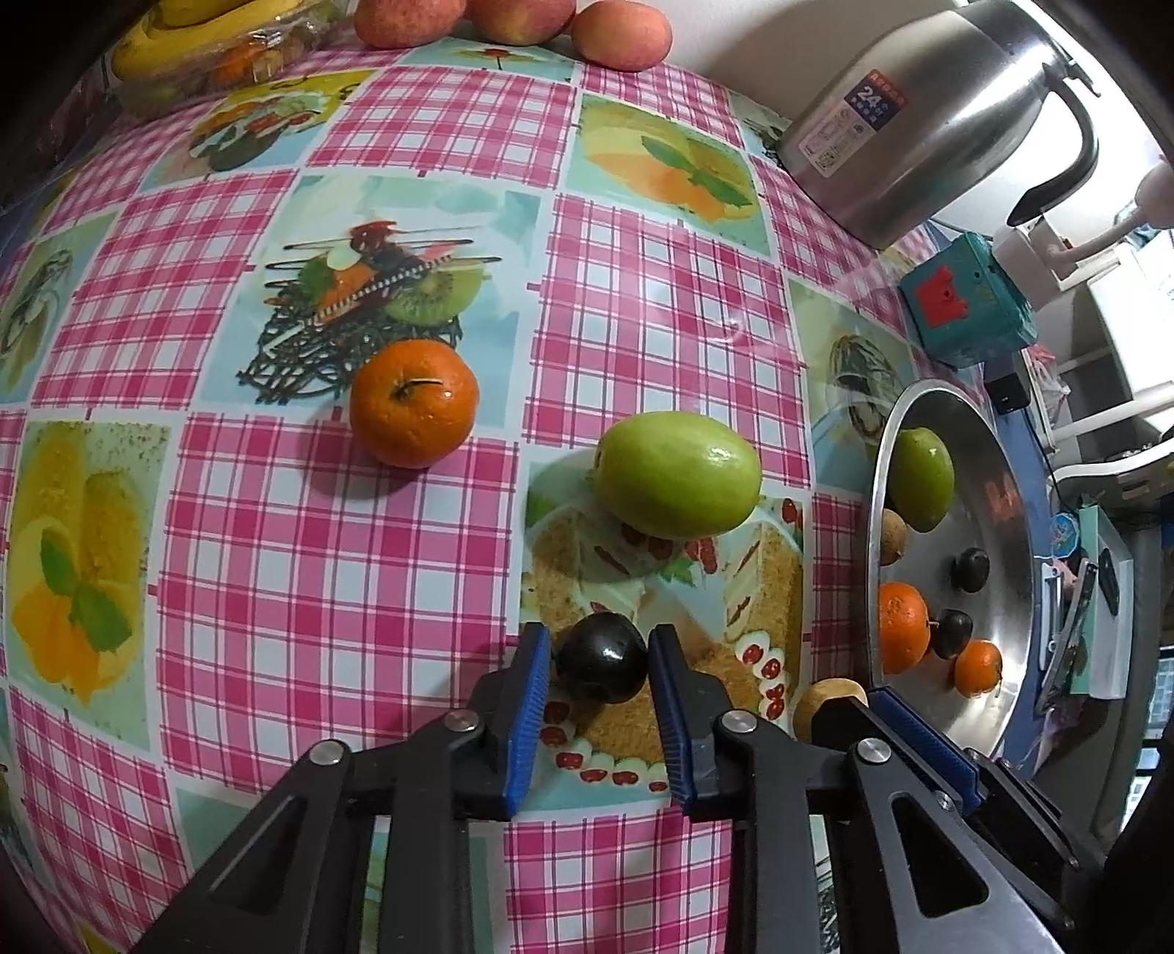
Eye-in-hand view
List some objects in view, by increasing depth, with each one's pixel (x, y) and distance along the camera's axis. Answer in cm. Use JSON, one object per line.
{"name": "green oval fruit", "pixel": [669, 475], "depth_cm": 11.9}
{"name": "green oval fruit", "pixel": [921, 477], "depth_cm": 17.3}

